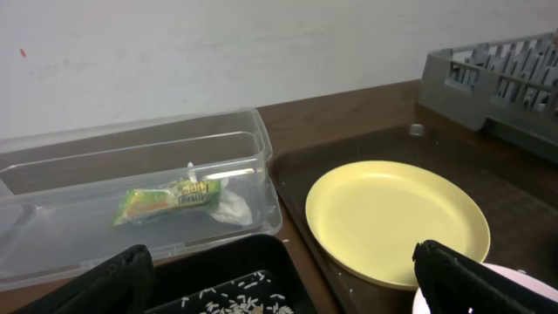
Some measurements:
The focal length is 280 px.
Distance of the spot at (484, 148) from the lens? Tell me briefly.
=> Around 43.5 centimetres.
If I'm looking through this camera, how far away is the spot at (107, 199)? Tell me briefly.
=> 37.5 centimetres from the camera.
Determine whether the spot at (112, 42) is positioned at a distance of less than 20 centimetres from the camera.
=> No.
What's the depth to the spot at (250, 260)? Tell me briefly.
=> The camera is 26.5 centimetres from the spot at (250, 260).
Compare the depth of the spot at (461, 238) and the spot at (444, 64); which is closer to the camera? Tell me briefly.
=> The spot at (461, 238) is nearer.
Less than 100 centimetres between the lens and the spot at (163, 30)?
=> Yes.
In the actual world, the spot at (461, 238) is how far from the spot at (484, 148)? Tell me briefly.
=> approx 21.8 centimetres
